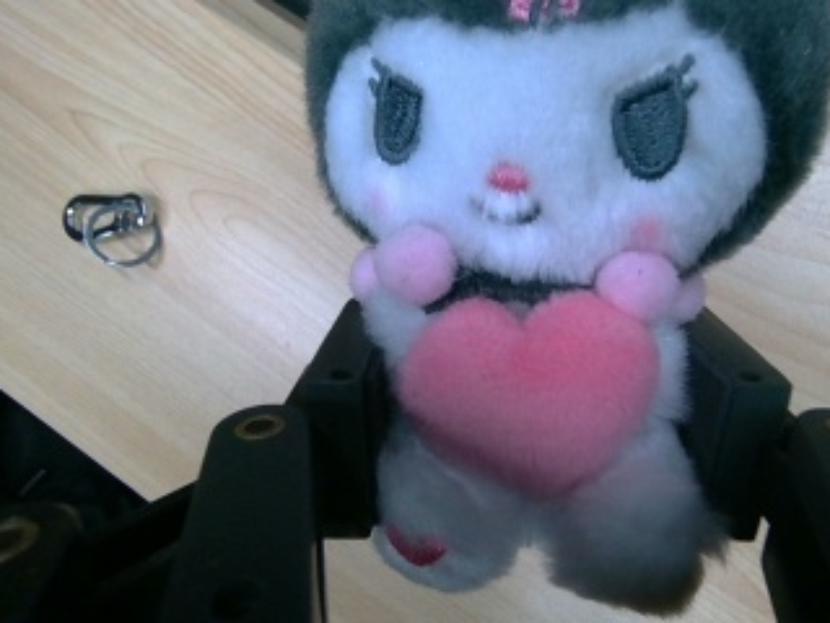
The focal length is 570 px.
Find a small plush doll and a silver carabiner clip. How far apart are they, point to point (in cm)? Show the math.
Small plush doll: at (569, 141), depth ≈ 6.7 cm
Silver carabiner clip: at (102, 216), depth ≈ 26.5 cm
Gap in the image plane ≈ 18.8 cm
Depth gap = 26.5 - 6.7 = 19.8 cm
Straight-line distance = √(gap in the image plane² + depth gap²) = √(18.8² + 19.8²) = 27.3 cm
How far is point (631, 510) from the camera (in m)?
0.076
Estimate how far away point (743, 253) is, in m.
0.230
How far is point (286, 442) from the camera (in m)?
0.068
